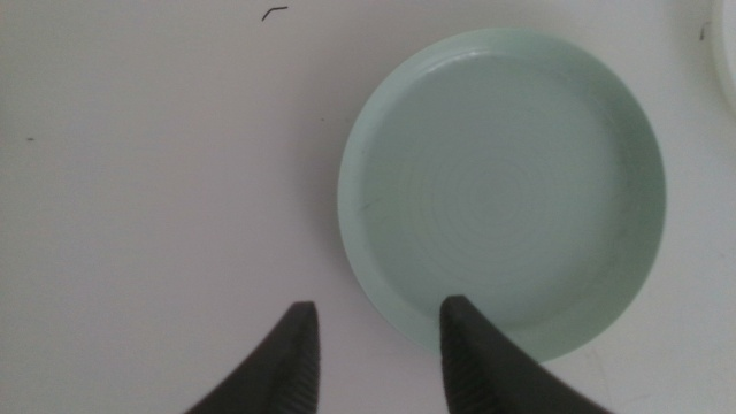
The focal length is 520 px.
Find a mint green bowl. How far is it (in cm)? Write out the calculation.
Location: (504, 189)
Edges: (340, 174), (664, 211)
Span in the image = sqrt((664 - 340)^2 + (211 - 174)^2) = 326 px
True span ≈ 18.7 cm
Distance from the camera = focal length * true span / span in the image = 520 * 18.7 / 326 = 29.8 cm
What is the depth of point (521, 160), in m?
0.31
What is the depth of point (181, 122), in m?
0.29
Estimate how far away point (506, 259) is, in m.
0.31
